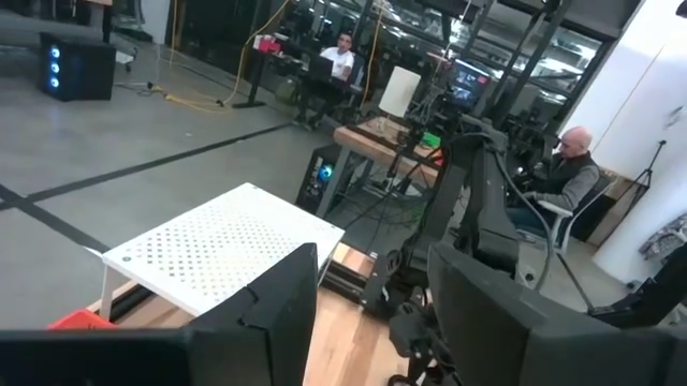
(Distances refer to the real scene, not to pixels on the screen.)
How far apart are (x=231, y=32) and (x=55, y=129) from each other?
3.030 meters

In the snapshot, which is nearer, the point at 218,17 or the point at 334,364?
the point at 334,364

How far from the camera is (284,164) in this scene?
3.578 m

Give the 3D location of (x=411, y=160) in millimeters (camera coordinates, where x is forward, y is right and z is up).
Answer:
(1904, 359, 197)

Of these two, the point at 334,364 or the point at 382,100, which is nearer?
the point at 334,364

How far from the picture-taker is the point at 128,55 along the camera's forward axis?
14.031 feet

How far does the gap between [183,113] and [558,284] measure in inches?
167.71

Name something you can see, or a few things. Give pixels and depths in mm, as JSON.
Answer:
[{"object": "white perforated shelf", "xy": [220, 247], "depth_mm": 491}]

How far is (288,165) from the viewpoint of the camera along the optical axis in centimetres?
357.3

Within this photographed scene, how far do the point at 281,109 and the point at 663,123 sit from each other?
475.1 cm

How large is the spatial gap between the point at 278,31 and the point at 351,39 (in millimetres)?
1020

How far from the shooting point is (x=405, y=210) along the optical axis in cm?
313.3

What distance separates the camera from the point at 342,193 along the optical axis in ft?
9.128

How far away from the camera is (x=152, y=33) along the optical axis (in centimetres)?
511.1

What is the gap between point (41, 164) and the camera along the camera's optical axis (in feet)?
7.057

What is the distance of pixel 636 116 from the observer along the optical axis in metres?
3.869

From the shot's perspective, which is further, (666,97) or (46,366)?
(666,97)

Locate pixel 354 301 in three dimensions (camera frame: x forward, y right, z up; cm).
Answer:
(71.1, 1.8, -21.6)
